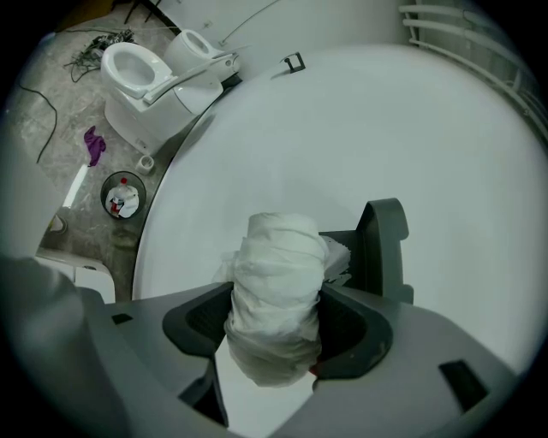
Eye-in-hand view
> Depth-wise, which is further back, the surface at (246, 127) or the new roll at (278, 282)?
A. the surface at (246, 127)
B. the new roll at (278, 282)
A. the surface at (246, 127)
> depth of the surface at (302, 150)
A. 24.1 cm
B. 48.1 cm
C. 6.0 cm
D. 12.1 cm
A. 24.1 cm
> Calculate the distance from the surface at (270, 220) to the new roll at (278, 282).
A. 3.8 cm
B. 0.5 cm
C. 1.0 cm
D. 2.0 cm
A. 3.8 cm
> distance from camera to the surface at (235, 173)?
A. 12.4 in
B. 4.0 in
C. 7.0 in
A. 12.4 in
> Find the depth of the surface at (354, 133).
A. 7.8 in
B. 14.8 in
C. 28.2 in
A. 7.8 in
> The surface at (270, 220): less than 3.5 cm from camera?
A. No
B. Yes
A. No
